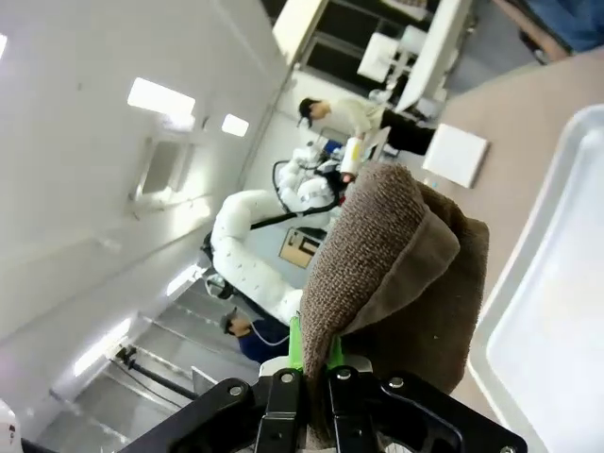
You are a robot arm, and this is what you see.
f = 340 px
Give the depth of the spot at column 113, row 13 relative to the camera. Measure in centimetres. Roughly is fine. Around 154 centimetres.
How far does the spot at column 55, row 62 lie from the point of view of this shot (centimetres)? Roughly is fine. Around 133 centimetres.
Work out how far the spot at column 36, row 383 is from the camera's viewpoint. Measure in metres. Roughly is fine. Around 1.96 metres.
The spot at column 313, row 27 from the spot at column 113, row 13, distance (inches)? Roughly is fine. Around 160 inches.
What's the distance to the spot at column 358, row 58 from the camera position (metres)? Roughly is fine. Around 4.91 metres.
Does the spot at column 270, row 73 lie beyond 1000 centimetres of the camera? No.
